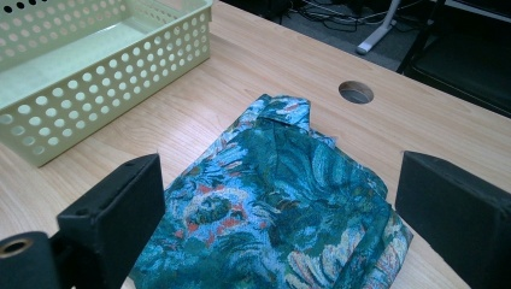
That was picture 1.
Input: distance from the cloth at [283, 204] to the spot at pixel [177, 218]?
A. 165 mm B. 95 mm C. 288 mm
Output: B.
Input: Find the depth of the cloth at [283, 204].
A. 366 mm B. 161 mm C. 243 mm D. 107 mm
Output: C.
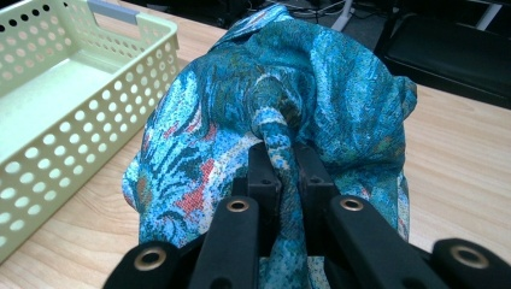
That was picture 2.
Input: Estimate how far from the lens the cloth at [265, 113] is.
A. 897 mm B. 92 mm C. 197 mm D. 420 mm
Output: B.
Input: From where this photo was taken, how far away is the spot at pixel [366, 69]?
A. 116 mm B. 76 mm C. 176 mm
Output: A.
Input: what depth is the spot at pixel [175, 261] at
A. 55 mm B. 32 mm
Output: A.
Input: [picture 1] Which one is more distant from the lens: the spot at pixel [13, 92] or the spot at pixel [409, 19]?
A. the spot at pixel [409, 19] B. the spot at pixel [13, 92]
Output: A.
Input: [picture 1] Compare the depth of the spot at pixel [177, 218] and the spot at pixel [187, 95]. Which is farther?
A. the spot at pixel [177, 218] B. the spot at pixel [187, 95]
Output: B.
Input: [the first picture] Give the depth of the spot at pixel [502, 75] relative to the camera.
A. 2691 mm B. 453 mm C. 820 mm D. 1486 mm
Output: C.
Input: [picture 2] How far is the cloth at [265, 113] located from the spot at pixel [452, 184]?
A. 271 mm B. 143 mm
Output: A.
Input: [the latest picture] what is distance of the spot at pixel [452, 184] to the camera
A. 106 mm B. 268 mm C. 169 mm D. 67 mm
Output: B.
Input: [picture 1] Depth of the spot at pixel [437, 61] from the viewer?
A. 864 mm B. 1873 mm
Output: A.
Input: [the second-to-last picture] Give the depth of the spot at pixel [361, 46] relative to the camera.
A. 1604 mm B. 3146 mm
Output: A.
